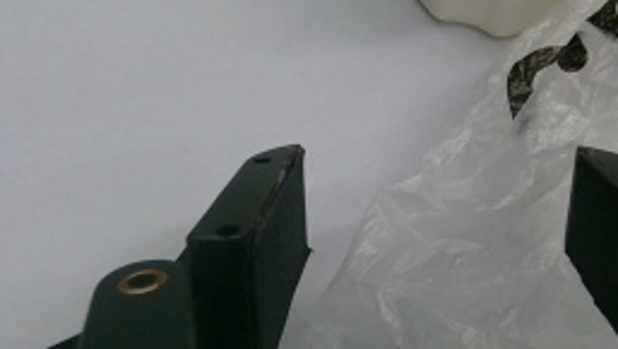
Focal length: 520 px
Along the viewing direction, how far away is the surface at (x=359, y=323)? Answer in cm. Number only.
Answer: 11.3
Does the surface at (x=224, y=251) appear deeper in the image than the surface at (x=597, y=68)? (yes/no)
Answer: No
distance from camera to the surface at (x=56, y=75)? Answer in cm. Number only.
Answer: 16.0
